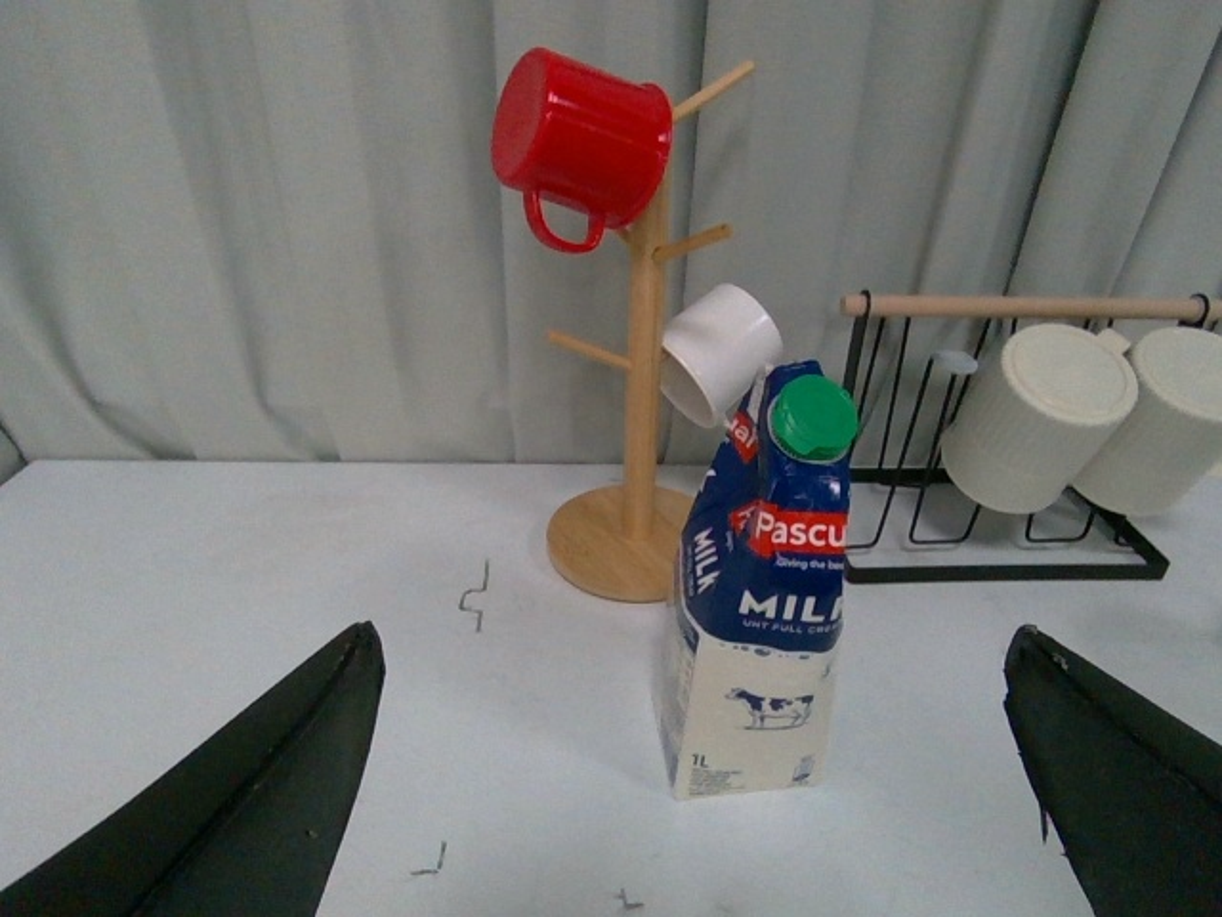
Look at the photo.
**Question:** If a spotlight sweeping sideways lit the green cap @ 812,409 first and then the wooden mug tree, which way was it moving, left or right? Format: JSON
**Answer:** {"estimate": "left"}

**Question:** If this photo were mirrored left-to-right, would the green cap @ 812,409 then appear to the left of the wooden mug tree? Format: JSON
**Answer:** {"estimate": "yes"}

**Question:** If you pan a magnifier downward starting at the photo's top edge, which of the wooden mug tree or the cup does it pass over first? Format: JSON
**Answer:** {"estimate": "the cup"}

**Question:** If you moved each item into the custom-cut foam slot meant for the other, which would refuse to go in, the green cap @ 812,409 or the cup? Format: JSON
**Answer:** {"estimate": "the cup"}

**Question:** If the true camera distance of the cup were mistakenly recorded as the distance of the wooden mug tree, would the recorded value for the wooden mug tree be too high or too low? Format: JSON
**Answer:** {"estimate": "too low"}

